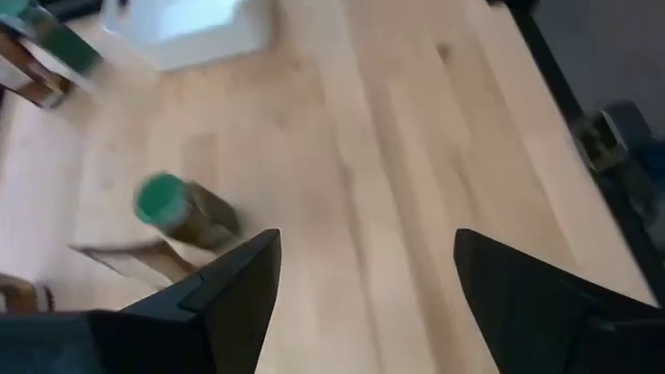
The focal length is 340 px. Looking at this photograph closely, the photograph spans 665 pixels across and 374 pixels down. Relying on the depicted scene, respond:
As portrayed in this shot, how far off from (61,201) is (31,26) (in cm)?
21.9

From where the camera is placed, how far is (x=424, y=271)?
31.1 centimetres

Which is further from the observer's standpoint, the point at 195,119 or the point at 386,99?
the point at 195,119

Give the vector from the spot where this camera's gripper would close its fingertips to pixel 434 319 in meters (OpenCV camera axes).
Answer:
(0.078, 0.095, 0.187)

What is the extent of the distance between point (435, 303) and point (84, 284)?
1.252ft

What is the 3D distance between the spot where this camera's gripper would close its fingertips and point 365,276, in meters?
0.221

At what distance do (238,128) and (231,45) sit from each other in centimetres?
11.1

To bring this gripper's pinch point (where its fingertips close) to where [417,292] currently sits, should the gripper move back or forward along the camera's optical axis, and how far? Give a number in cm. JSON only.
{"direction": "forward", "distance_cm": 19.7}

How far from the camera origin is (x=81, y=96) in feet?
1.585

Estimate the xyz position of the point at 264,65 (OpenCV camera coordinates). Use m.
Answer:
(-0.091, -0.161, 0.433)

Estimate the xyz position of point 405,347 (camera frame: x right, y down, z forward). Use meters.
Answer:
(0.062, 0.137, 0.293)

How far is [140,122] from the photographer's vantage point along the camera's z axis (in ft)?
1.456

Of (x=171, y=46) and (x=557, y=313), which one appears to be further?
(x=171, y=46)

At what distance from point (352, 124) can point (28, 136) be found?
46.7 centimetres

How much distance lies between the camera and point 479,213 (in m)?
0.320

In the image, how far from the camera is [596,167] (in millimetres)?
302

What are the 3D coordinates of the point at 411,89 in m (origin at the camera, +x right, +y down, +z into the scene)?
(0.087, -0.114, 0.379)

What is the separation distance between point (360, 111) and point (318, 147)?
6.2 centimetres

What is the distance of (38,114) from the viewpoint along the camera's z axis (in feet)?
1.595

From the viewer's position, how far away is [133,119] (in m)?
0.448

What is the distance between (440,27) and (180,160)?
35.2 centimetres

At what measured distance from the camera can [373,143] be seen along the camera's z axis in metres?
0.366

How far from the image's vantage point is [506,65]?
1.205ft

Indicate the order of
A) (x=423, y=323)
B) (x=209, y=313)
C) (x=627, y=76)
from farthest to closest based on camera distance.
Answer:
(x=627, y=76)
(x=423, y=323)
(x=209, y=313)

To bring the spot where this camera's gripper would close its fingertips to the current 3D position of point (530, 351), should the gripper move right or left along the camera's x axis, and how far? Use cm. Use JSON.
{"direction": "right", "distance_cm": 3.1}

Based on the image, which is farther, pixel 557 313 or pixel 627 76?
pixel 627 76

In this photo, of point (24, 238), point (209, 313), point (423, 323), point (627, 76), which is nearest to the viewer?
point (209, 313)
